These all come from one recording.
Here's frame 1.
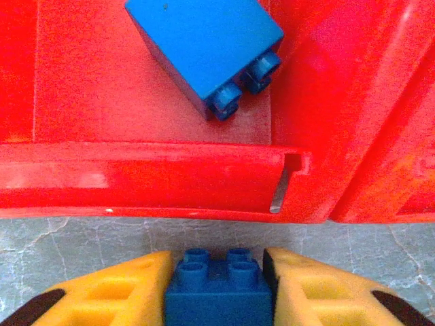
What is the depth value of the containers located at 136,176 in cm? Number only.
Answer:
7.0
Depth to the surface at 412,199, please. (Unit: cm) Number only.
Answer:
7.1
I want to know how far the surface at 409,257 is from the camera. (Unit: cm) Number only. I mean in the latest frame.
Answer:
10.8
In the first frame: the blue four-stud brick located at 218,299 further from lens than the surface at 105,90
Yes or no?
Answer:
No.
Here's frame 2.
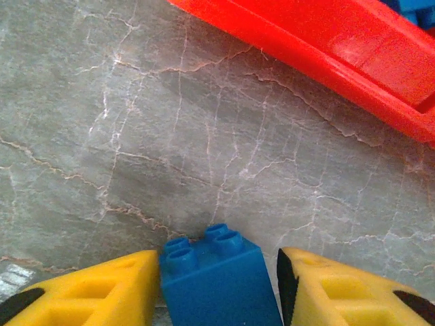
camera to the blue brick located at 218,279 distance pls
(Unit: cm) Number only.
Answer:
8.1
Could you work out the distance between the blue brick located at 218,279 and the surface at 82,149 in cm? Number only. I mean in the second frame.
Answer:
6.8
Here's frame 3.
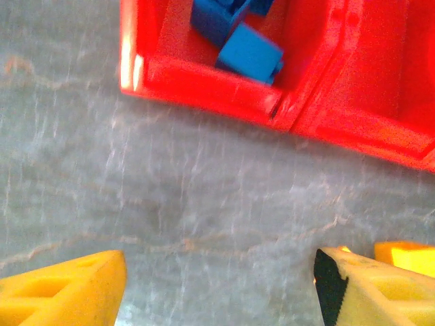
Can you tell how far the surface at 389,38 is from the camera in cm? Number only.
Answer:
25.0
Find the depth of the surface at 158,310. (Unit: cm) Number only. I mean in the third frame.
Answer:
18.8
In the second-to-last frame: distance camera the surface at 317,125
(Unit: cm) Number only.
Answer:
12.4
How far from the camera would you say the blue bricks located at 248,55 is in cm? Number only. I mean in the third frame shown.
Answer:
18.7
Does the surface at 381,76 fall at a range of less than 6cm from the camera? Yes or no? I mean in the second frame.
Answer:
No.
